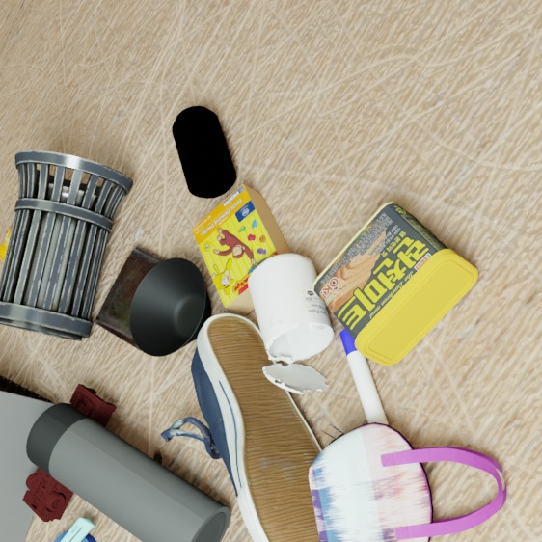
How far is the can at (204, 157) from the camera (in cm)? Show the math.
Edge pixels: (189, 106), (217, 197)
Physical size ≈ 12.1 cm
Apparent size = sqrt((217 - 189)^2 + (197 - 106)^2) = 95 px
Focal length ≈ 880 px
Distance = focal length * physical size / apparent size = 880 * 12.1 / 95 = 112.1 cm
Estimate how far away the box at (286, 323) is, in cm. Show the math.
Edge pixels: (282, 253), (307, 393)
Physical size ≈ 15.2 cm
Apparent size = sqrt((307 - 282)^2 + (393 - 253)^2) = 142 px
Distance = focal length * physical size / apparent size = 880 * 15.2 / 142 = 94.2 cm
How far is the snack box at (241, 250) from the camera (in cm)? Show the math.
Edge pixels: (204, 217), (252, 311)
Physical size ≈ 12.6 cm
Apparent size = sqrt((252 - 204)^2 + (311 - 217)^2) = 106 px
Distance = focal length * physical size / apparent size = 880 * 12.6 / 106 = 104.6 cm
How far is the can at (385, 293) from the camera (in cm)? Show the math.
Edge pixels: (454, 250), (361, 354)
Physical size ≈ 14.0 cm
Apparent size = sqrt((454 - 361)^2 + (354 - 250)^2) = 140 px
Distance = focal length * physical size / apparent size = 880 * 14.0 / 140 = 88.0 cm
